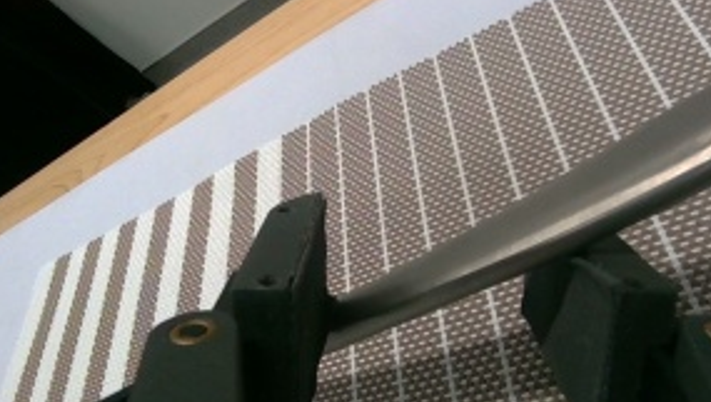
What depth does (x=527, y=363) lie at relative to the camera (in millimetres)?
112

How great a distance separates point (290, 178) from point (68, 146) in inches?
56.39

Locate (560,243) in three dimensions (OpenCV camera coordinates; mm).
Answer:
(29, 6, 75)

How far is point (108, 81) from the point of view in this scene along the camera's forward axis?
1.79 metres

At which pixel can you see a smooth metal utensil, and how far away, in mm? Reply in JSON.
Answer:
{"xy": [602, 203], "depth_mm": 70}

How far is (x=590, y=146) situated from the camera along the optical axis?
0.423 ft

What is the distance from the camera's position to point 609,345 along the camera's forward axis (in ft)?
0.23

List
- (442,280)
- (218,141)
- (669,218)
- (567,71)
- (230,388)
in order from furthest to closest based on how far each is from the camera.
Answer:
(218,141), (567,71), (669,218), (442,280), (230,388)

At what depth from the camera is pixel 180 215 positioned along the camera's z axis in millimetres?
218

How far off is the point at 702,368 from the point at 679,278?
51mm

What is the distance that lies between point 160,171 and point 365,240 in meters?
0.13

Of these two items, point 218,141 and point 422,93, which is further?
point 218,141

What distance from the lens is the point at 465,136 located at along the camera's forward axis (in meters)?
0.15

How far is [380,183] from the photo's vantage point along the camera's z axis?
0.16m

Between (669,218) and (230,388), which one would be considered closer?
(230,388)

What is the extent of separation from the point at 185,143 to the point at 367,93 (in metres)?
0.10

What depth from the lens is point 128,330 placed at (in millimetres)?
200

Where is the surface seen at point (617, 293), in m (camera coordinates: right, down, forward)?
(0.033, 0.012, 0.067)
